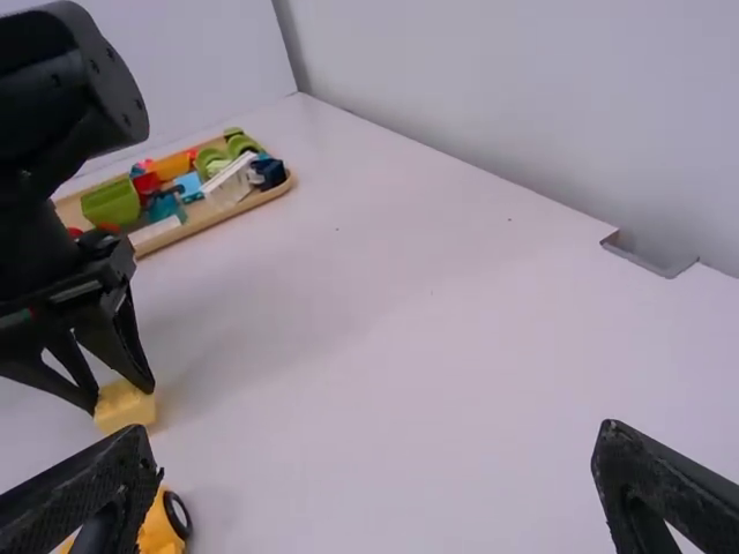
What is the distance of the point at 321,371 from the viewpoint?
331 millimetres

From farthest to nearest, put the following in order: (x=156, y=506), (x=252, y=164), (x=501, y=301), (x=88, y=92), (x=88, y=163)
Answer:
(x=88, y=163) → (x=252, y=164) → (x=501, y=301) → (x=156, y=506) → (x=88, y=92)

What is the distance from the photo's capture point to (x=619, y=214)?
1.344 feet

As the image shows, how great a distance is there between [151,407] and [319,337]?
0.129m

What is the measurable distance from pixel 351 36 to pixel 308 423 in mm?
600

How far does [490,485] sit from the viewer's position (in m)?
0.245

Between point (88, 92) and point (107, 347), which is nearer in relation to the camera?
point (88, 92)

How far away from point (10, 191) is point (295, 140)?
1.682 feet

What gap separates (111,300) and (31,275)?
41 millimetres

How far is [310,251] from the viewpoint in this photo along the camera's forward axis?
457 mm

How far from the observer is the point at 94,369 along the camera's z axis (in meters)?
0.380

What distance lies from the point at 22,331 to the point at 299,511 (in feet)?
0.600

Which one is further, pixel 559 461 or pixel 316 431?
pixel 316 431

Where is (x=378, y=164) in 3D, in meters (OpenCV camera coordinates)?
(0.009, -0.151, 0.580)

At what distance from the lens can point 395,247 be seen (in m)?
0.432

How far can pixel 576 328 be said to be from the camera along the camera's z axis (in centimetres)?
31.6

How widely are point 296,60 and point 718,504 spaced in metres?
0.975

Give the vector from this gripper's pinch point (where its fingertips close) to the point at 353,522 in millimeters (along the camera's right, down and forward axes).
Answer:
(-10, 95, 149)

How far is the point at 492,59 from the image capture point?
1.510 feet

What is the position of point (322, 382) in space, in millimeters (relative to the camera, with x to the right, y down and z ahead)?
(-34, 72, 323)

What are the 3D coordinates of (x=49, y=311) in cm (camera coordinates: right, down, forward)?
(-17.9, 1.6, 24.9)

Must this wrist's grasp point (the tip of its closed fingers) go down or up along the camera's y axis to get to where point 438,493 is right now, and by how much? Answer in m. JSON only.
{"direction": "down", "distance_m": 0.081}

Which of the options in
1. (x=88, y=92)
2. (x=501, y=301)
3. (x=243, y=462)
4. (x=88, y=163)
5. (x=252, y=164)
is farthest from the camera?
(x=88, y=163)

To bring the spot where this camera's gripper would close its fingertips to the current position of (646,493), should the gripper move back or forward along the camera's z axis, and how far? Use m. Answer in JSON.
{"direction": "back", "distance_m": 0.018}

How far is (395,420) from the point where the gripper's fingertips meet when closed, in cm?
20.0

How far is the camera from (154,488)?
9.6cm
